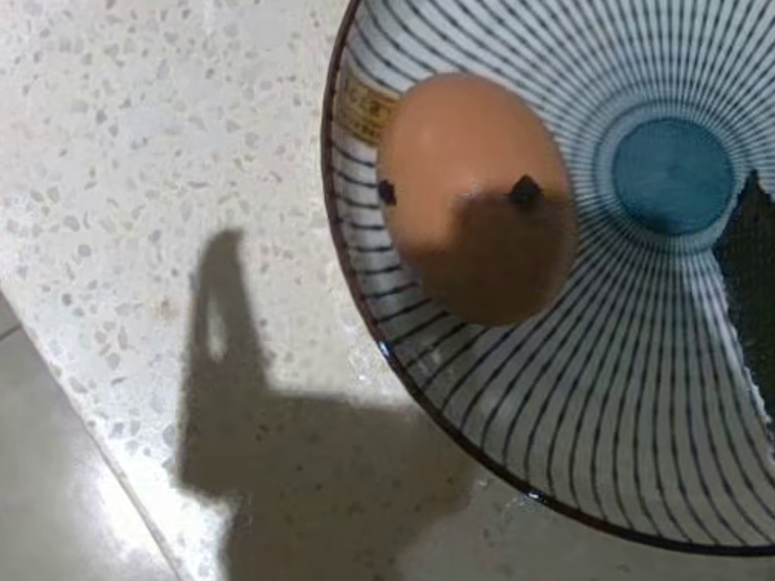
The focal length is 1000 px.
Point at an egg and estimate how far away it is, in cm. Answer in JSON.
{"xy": [477, 199], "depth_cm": 20.7}
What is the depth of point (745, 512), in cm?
21.9
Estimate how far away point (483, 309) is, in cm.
21.5
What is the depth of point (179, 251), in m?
0.250
